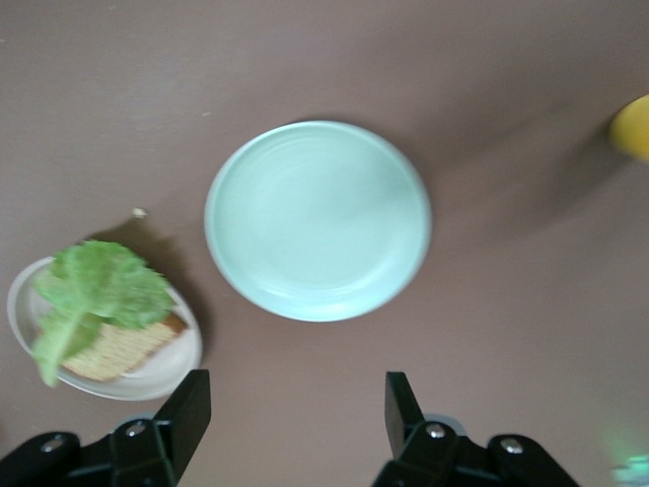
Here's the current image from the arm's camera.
<question>What lateral correction lines the TCP up with the lettuce leaf seen at column 95, row 283? Answer in a sentence.</question>
<answer>Relative to the jaws, the side-to-side position of the lettuce leaf seen at column 95, row 283 is 203 millimeters left.</answer>
<question>What is the full left/right, up/down, forward/back move of the jaws toward the mint-green plate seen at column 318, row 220? Answer in a sentence.</question>
<answer>The three-part move needed to put the fingertips on the mint-green plate is 5 millimeters right, 58 millimeters up and 218 millimeters forward.</answer>
<question>Relative to where the hand is now, is the bread slice left or right? Answer in a sentence.</question>
<answer>The side of the gripper that the bread slice is on is the left.</answer>
<question>Along the direction of approach, how far does the bread slice lie ahead of the tips? Answer in a sentence.</question>
<answer>Along where the gripper points, the separation between its tips and the bread slice is 264 millimeters.</answer>
